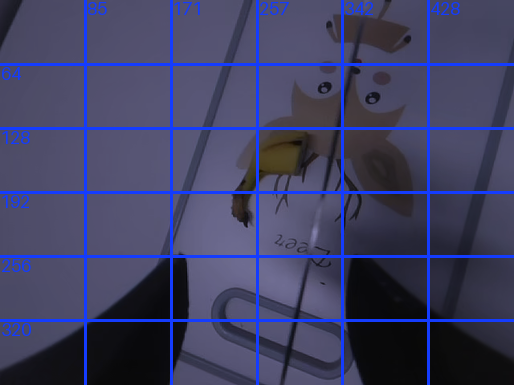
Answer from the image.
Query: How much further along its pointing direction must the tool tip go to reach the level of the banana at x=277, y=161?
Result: 0.183 m
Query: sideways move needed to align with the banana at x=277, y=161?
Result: right by 0.011 m
